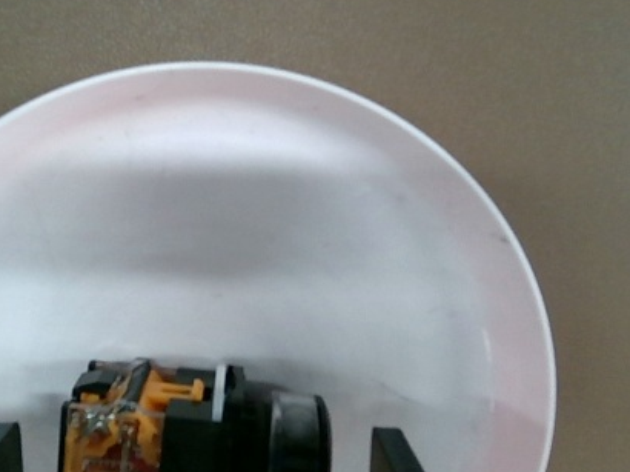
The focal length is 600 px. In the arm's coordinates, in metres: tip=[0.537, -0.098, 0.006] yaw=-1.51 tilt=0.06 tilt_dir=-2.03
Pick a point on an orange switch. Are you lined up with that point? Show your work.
Orange switch: pixel (191, 446)
Spot straight below the gripper: (201, 442)
Offset right in the image: about -0.003 m
Offset up in the image: about 0.008 m
Image right, in the arm's axes = (cos(yaw), sin(yaw)) = (cos(-1.51), sin(-1.51)) = (0.061, -0.998)
Image up, in the arm's axes = (-sin(yaw), cos(yaw)) = (0.998, 0.061)
Move = offset right * image right + offset up * image up = -0.003 * (0.061, -0.998) + 0.008 * (0.998, 0.061) = (0.008, 0.003) m
New position = tip + move = (0.537, -0.098) + (0.008, 0.003) = (0.545, -0.095) m
Length of the move = sqrt(0.008^2 + 0.003^2) = 0.009 m
Lined up (within 0.02 m)? 0.009 < 0.02, so yes
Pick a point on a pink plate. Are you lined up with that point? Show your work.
Pink plate: pixel (206, 177)
Spot straight below the gripper: (201, 442)
Offset right in the image: about 0.002 m
Offset up in the image: about 0.072 m
Image right, in the arm's axes = (cos(yaw), sin(yaw)) = (cos(-1.51), sin(-1.51)) = (0.061, -0.998)
Image up, in the arm's axes = (-sin(yaw), cos(yaw)) = (0.998, 0.061)
Move = offset right * image right + offset up * image up = 0.002 * (0.061, -0.998) + 0.072 * (0.998, 0.061) = (0.072, 0.002) m
New position = tip + move = (0.537, -0.098) + (0.072, 0.002) = (0.609, -0.096) m
Length of the move = sqrt(0.072^2 + 0.002^2) = 0.072 m
Lined up (within 0.02 m)? 0.072 >= 0.02, so no
